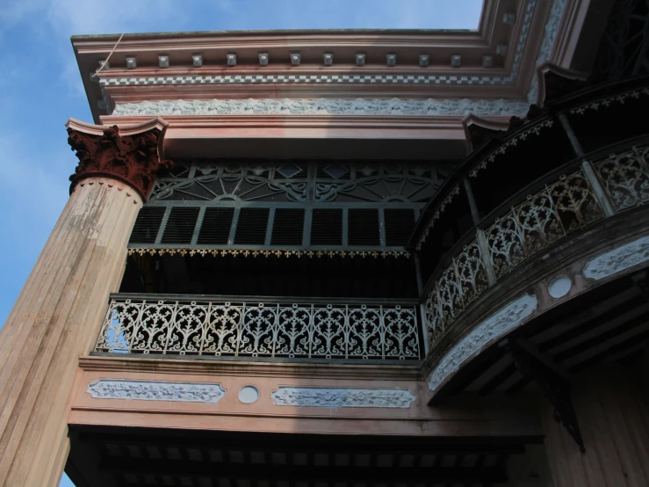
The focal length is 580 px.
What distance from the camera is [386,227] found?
8.46 metres

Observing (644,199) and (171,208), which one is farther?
(171,208)

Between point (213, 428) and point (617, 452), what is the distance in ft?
12.8

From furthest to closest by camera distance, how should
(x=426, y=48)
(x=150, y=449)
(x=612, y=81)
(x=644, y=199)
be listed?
(x=426, y=48) > (x=150, y=449) > (x=612, y=81) > (x=644, y=199)

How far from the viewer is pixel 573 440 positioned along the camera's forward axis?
5414 millimetres

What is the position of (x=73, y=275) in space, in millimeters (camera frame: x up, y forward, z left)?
(-397, 7176, 3109)

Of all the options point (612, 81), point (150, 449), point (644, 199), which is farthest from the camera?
point (150, 449)

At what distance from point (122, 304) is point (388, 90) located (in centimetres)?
589

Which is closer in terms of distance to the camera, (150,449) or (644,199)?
(644,199)

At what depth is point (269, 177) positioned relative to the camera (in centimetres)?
946

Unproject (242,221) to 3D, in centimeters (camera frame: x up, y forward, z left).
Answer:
(33, 862, 122)

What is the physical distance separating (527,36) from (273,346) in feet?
22.6

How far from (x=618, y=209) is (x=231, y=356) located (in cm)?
441

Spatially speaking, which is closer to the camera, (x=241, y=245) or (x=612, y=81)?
(x=612, y=81)

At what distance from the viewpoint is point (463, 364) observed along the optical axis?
5.63 m

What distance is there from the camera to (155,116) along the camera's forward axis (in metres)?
9.88

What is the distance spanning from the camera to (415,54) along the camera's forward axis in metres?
10.4

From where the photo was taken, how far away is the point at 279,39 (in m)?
10.5

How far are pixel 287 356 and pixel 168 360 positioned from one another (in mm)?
1493

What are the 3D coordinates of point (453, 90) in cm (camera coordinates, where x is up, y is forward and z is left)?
(272, 1030, -229)

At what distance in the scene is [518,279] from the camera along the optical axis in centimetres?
521

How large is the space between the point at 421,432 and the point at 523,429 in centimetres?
106

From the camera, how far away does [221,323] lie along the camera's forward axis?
7.43 m
